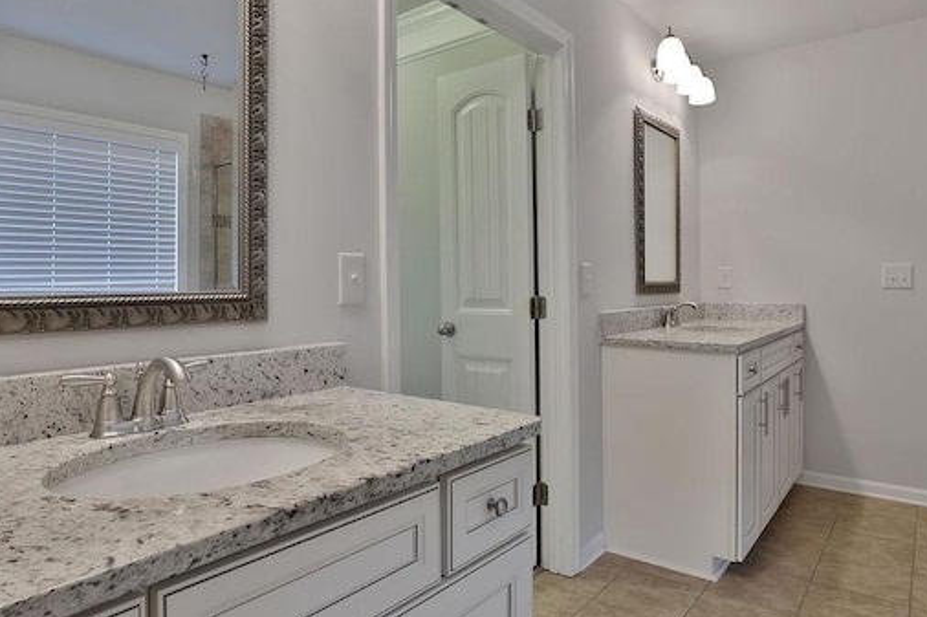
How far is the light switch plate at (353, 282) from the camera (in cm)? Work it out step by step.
Edges: (352, 252), (351, 306)
Real span ≈ 12.5 cm
Span in pixels = √((352 - 351)² + (306 - 252)²) = 54 px
Focal length ≈ 610 px
Depth = focal length · real span / span in pixels = 610 · 12.5 / 54 = 141.2 cm
